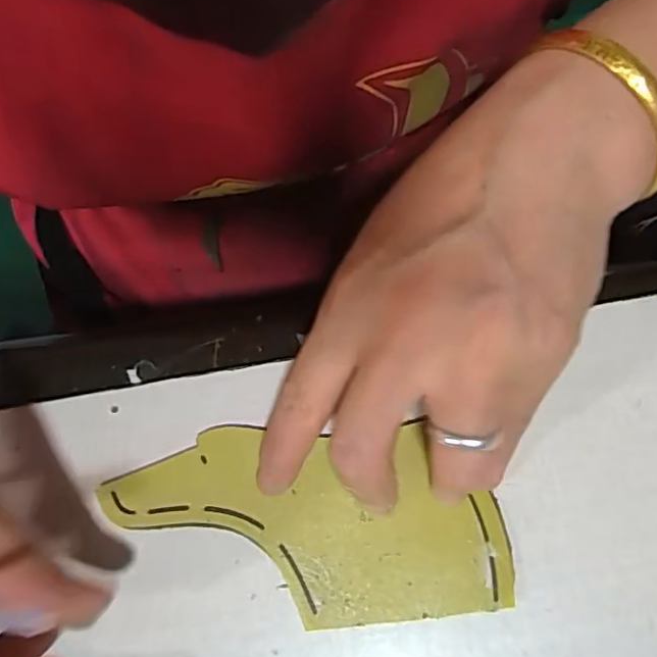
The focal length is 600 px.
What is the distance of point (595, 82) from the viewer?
180 millimetres

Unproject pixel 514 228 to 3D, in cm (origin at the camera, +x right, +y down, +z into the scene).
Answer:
(5.3, -2.8, 17.4)

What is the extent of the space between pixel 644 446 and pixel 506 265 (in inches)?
4.53

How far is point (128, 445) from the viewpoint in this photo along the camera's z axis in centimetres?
23.8

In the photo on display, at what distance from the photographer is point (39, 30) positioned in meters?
0.158

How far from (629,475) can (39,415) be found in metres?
0.235

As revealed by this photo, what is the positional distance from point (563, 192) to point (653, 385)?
10.5 centimetres

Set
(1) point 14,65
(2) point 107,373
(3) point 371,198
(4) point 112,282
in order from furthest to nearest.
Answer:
1. (4) point 112,282
2. (3) point 371,198
3. (2) point 107,373
4. (1) point 14,65

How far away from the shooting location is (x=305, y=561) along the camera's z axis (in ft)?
0.720

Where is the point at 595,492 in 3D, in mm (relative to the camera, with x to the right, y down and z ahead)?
(104, 64, 226)

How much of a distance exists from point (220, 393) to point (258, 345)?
0.026m

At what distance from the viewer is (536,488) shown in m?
0.225

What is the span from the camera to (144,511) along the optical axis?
0.226 metres

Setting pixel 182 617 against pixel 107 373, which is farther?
pixel 107 373

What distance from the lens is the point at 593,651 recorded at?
0.681 feet

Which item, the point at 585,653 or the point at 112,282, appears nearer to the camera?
the point at 585,653

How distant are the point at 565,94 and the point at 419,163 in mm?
46

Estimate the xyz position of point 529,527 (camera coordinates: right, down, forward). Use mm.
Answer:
(77, 76, 221)

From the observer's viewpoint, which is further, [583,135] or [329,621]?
[329,621]

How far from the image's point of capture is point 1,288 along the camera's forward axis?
1.207 meters

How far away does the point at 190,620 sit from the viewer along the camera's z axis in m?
0.219

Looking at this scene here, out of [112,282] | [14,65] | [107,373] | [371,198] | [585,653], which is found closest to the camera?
[14,65]

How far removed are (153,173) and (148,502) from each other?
4.69 inches
